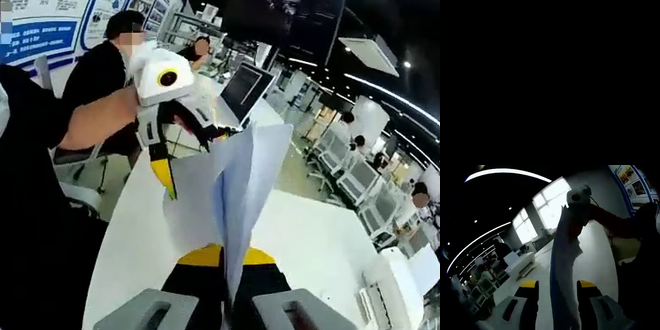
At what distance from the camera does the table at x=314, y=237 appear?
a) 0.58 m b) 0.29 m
a
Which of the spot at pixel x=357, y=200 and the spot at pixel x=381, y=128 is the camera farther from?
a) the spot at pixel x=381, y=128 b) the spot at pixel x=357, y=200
a
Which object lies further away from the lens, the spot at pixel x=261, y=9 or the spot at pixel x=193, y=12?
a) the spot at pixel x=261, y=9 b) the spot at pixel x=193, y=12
b
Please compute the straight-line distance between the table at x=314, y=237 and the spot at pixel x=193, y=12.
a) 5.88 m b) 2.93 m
a
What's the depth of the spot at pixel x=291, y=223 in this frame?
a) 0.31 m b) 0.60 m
b
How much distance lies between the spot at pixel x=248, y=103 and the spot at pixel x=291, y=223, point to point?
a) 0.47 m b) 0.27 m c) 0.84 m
a
